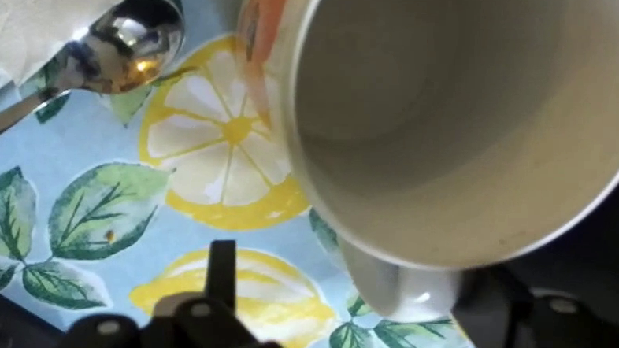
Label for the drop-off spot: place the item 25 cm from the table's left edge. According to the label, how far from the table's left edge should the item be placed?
25 cm
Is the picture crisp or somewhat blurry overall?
Somewhat blurry
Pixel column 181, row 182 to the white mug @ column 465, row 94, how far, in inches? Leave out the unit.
4
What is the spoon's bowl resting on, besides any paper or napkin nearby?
A lemon-patterned blue surface
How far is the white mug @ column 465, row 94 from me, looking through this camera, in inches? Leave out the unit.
8
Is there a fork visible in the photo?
No
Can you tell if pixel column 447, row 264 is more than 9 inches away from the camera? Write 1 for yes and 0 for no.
0
